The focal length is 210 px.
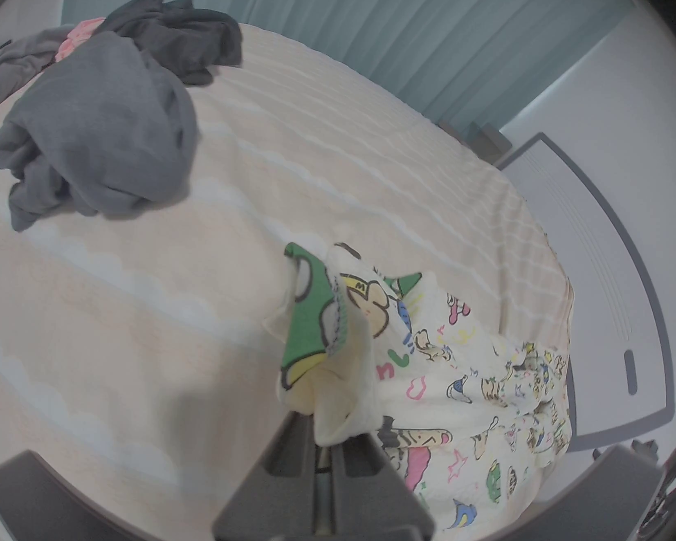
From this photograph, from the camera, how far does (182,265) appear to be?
0.330 feet

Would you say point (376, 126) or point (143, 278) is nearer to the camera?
point (143, 278)

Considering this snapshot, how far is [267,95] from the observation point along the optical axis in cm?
24.4

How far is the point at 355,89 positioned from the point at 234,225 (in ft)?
2.050

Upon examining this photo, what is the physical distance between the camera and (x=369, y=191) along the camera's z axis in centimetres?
22.9

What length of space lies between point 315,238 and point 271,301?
61 mm

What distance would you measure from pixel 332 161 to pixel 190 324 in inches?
8.31

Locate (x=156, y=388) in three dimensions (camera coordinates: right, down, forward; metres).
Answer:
(-0.083, 0.054, 0.068)

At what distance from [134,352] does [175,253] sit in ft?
0.192

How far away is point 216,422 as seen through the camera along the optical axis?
7.5cm

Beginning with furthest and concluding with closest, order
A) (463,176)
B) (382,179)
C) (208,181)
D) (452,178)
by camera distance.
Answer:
(463,176) > (452,178) > (382,179) > (208,181)

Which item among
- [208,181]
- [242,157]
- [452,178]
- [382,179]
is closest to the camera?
[208,181]

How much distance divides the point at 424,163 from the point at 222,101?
38.3 cm

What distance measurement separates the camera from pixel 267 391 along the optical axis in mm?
94

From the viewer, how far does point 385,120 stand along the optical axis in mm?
448

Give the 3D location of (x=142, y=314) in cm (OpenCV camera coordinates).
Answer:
(-9.7, 2.1, 7.9)

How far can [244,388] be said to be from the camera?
3.53 inches

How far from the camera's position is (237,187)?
0.141m

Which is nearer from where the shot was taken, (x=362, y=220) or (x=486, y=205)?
(x=362, y=220)

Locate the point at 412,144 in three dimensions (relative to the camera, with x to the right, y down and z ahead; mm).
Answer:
(173, -292, 440)

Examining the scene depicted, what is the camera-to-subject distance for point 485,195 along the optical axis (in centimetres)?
56.5

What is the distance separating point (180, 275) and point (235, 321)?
40mm

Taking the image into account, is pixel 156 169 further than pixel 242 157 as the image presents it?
No
